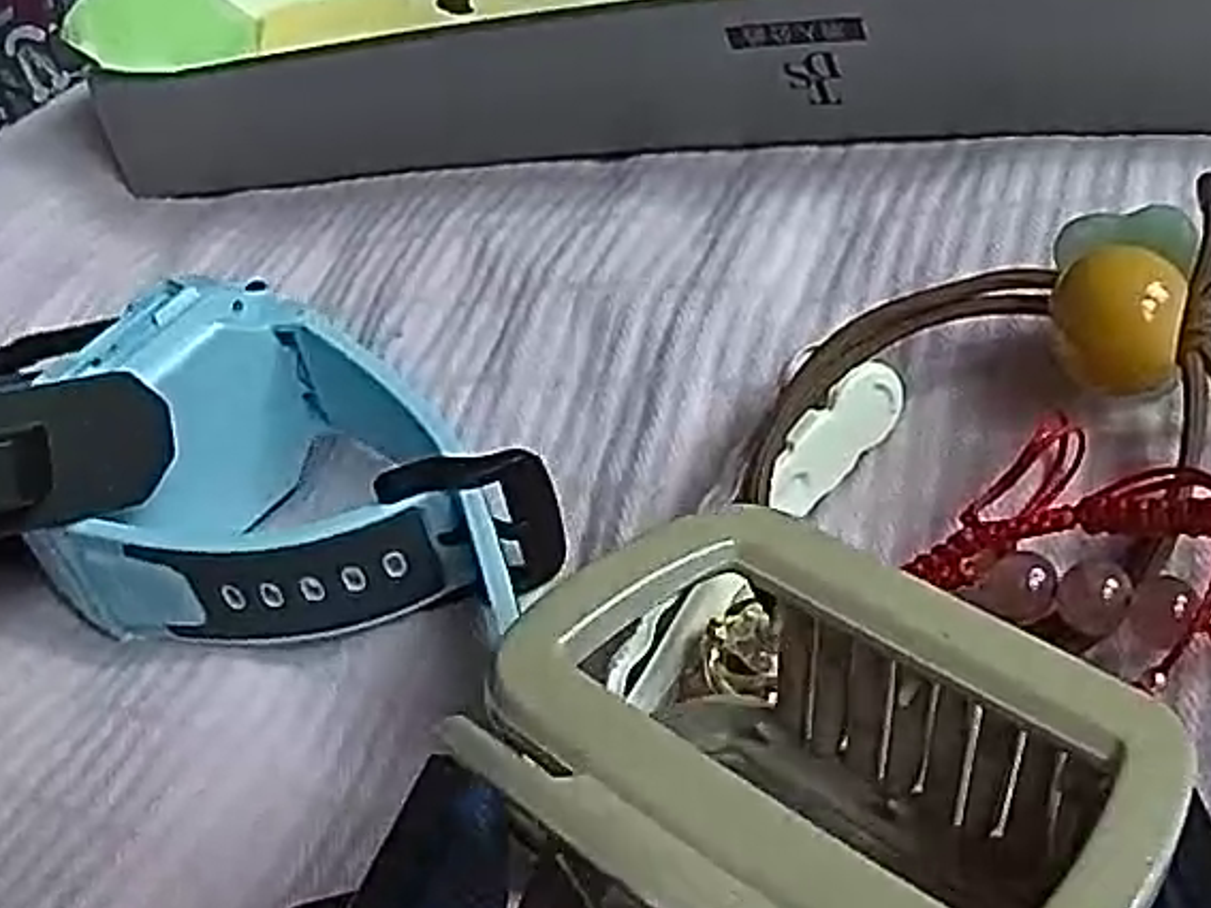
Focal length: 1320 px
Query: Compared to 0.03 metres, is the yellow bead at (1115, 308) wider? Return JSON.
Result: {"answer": false}
